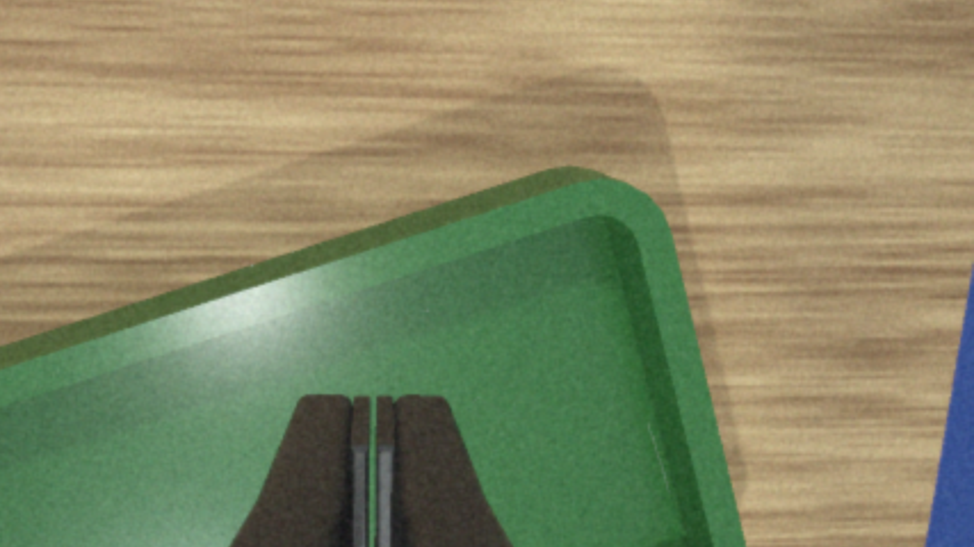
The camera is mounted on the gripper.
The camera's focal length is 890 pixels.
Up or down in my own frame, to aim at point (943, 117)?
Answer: Up.
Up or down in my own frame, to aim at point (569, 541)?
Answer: Down.
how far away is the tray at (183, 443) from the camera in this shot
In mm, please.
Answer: 212 millimetres.
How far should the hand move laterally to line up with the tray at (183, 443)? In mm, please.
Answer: Left by 46 millimetres.
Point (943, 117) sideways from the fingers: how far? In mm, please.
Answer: Right by 136 millimetres.
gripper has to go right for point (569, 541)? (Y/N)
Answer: Y.
